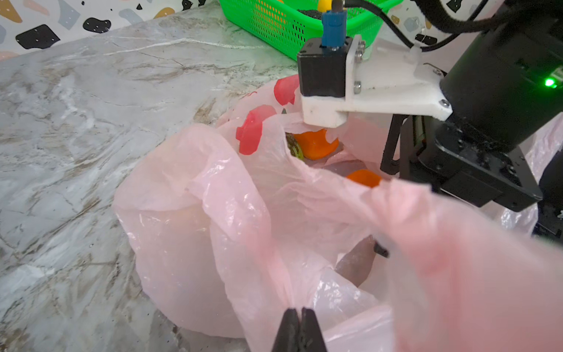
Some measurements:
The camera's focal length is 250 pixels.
Operator: Determine the distance from point <95, 245> to the marble table @ <48, 143>. Tell me briefly. If something is missing from the image, reply "n/a".
Robot: Looks like 17.6 centimetres.
Operator: the depth at point <490, 138>? Answer in a sentence.
Robot: It's 12.3 centimetres away.
Operator: Please tell me the depth of the plastic bag @ <221, 219> as seen from the camera. Tell me briefly. If something is missing from the image, reply "n/a".
Robot: Depth: 13.7 centimetres.
Operator: How far off is point <276, 29> from whoever took this picture? Answer in a sentence.
Robot: Point <276, 29> sits about 46.4 centimetres away.
